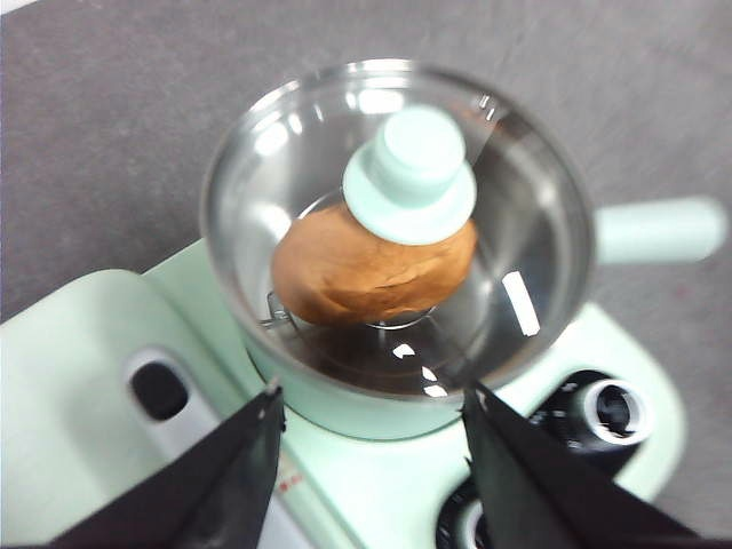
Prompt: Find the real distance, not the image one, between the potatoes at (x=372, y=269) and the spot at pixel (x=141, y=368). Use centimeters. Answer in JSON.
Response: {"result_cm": 9.4}

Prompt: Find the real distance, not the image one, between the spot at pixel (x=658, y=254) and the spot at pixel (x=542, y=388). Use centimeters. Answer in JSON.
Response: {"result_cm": 8.7}

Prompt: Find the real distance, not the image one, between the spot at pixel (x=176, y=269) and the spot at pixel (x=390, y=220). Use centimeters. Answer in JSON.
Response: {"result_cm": 15.3}

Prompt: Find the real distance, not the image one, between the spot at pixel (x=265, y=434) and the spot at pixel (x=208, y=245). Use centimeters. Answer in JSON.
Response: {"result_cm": 10.6}

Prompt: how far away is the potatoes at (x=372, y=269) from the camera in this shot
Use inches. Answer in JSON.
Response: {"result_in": 7.6}

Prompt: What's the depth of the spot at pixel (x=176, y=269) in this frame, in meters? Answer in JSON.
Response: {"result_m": 0.286}

